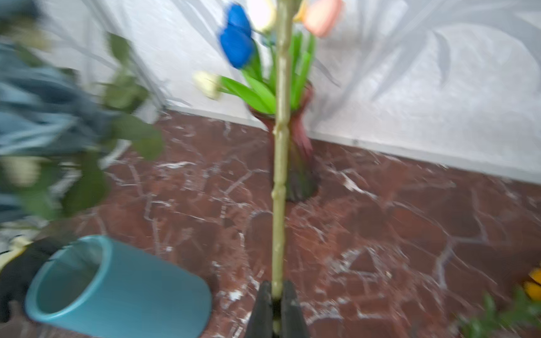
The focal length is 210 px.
Compute the depth of the blue vase at (117,289) in camera coordinates. Measure in centimeters. Tell me briefly. Estimated at 20.2 cm.
Tell me the distance from the viewpoint to the surface at (269,105). Measure in centimeters. Tell me briefly. About 29.5 cm from the camera.
How much farther from the viewer is the surface at (203,8) than the surface at (288,230) in centimeters? Answer in a sentence. The surface at (203,8) is 6.4 cm farther back.
What's the camera depth reading for the surface at (84,260) in centimeters? Answer in a sentence. The surface at (84,260) sits about 22.9 cm away.
Does the surface at (36,139) fall at a range of less than 21 cm from the camera? Answer yes or no. yes
what is distance of the surface at (508,125) to the camera
Measure in centimeters. Answer in a sentence. It's 36.5 cm away.
camera to the surface at (363,145) distance pls
Measure in centimeters. Answer in a sentence. That's 50.8 cm.
